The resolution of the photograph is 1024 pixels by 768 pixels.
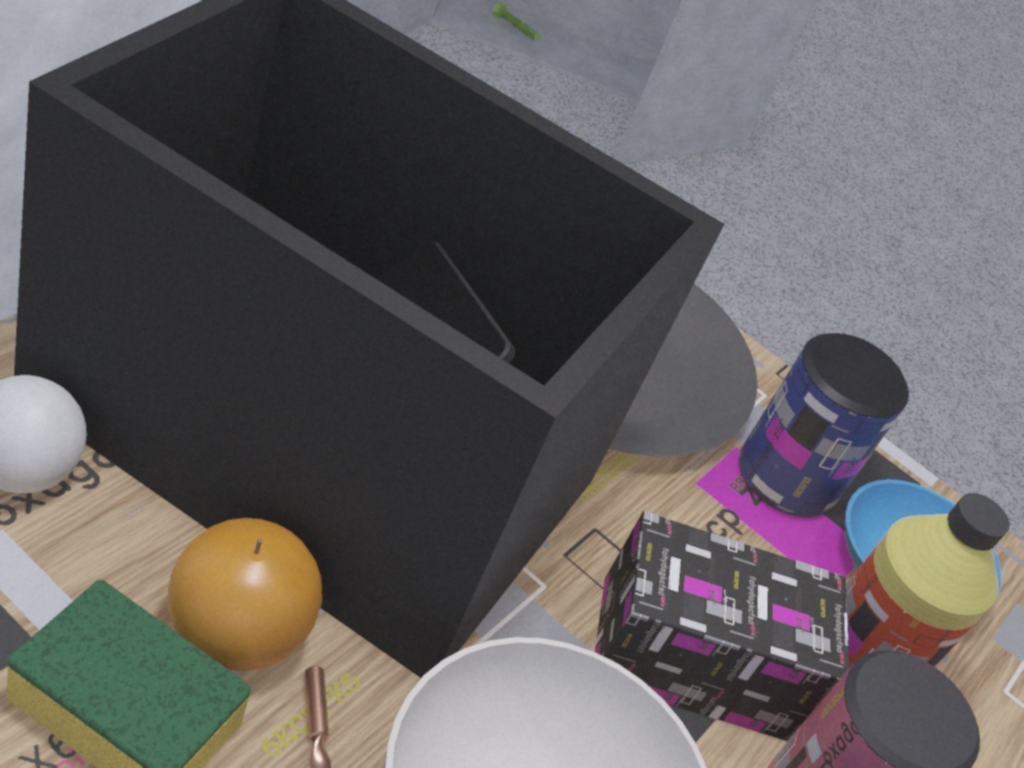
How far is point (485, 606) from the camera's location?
0.74m

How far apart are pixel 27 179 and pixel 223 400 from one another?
148mm

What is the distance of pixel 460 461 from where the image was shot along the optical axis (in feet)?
2.05

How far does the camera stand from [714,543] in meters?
0.77

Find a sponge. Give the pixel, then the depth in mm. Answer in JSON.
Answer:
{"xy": [125, 686], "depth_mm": 638}

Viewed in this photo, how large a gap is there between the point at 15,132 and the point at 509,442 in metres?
0.65

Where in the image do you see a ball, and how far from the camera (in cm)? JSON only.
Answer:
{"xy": [38, 434], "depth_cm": 70.1}

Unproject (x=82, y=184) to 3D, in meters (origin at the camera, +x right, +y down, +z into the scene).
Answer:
(-0.211, -0.098, 0.657)

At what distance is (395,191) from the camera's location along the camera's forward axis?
0.81 m

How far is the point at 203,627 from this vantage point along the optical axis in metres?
0.66

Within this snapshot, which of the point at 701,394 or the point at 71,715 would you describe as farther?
the point at 701,394

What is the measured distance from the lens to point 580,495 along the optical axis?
860mm

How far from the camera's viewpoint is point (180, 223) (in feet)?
2.09

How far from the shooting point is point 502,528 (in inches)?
25.04

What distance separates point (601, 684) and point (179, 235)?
0.31 metres

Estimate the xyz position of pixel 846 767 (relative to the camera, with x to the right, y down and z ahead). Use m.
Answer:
(0.167, 0.192, 0.670)

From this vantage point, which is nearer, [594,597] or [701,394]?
[594,597]

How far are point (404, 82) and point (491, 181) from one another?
7.5 centimetres

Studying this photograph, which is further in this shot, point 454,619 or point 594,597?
point 594,597
